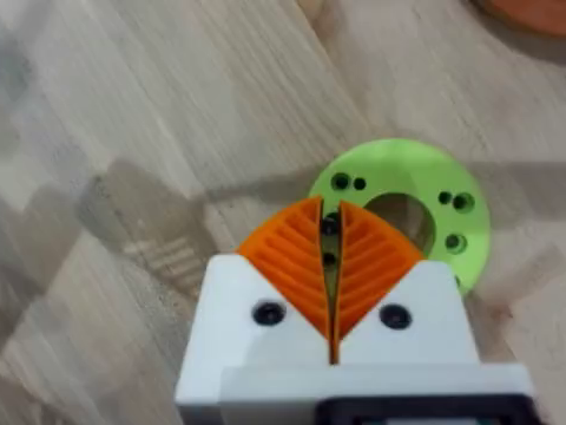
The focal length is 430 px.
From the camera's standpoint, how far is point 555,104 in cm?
19.8

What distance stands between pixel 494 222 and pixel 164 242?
16.8cm

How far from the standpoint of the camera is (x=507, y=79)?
20.1cm

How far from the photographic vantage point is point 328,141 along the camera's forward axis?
8.48 inches

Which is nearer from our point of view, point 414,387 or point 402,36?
point 414,387

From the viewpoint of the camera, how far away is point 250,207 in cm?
22.3

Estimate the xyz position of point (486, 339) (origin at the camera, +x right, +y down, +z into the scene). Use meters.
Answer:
(0.102, 0.064, 0.209)

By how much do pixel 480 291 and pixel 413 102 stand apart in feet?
0.328

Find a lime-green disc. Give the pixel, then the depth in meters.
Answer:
(402, 213), 0.221 meters

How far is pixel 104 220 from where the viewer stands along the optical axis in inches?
9.24

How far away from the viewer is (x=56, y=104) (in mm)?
236

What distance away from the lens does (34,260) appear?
9.51 inches

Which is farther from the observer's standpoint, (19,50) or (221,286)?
(19,50)

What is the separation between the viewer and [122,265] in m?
0.235

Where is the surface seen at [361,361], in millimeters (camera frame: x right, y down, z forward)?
(19, 36, 104)

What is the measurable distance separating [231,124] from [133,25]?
0.072 m

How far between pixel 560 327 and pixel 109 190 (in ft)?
0.787
